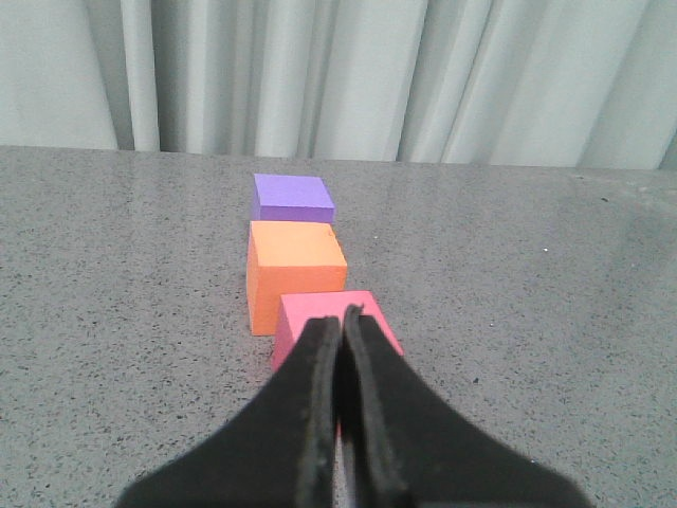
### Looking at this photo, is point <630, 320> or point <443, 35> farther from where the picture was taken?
Point <443, 35>.

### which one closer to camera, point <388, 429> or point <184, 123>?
Point <388, 429>.

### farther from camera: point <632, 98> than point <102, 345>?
Yep.

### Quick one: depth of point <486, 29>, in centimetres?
65.1 cm.

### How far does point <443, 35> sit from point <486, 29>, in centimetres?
5.4 cm.

